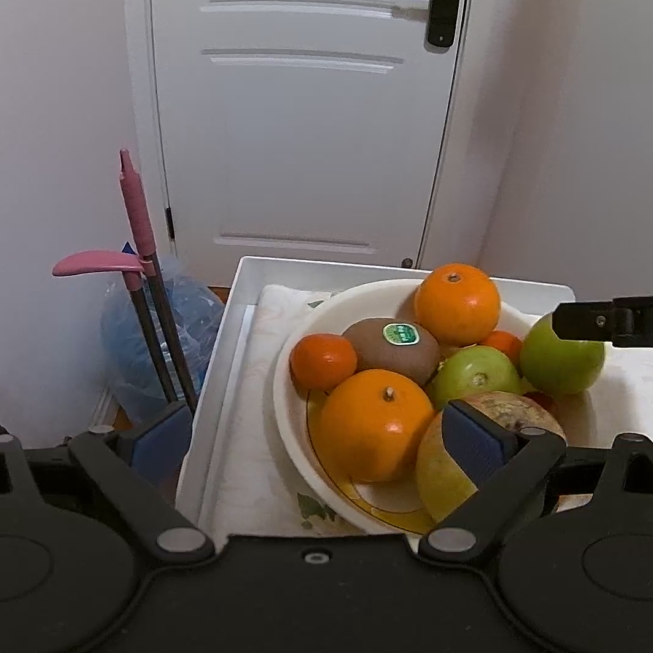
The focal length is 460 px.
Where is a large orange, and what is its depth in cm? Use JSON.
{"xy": [376, 418], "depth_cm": 21.2}
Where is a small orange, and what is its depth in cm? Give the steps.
Pixel: (457, 301)
Opposite edges: (429, 275), (488, 333)
Span in the image = sqrt((488 - 429)^2 + (333 - 275)^2) = 83 px
Actual span: about 5.3 cm
Distance = focal length * actual span / span in the image = 460 * 5.3 / 83 = 29.4 cm
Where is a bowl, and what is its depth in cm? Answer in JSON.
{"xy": [352, 504], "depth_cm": 21.4}
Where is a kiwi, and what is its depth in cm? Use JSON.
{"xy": [386, 343], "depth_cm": 26.5}
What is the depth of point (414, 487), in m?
0.231
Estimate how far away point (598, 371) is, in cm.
23.2
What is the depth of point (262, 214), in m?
1.288
